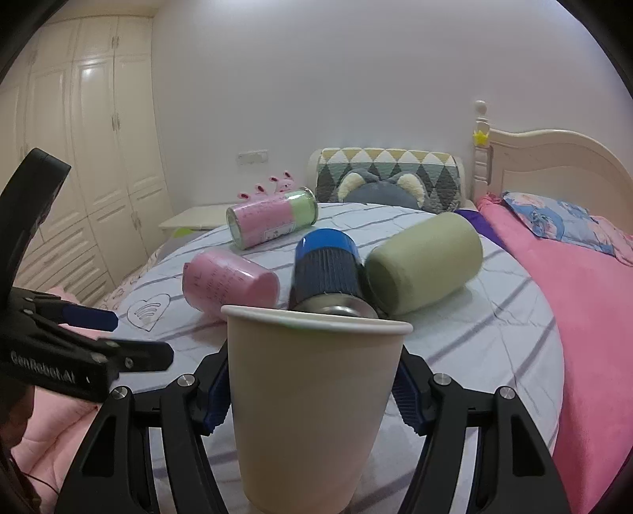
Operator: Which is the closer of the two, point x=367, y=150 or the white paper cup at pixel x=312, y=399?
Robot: white paper cup at pixel x=312, y=399
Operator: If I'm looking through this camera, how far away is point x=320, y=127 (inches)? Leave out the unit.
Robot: 44.3
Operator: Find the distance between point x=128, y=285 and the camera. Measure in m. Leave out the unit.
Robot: 1.111
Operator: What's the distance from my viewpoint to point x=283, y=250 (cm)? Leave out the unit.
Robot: 33.4
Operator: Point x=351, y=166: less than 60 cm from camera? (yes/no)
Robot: No
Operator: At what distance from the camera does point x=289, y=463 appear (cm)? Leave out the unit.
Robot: 7.0
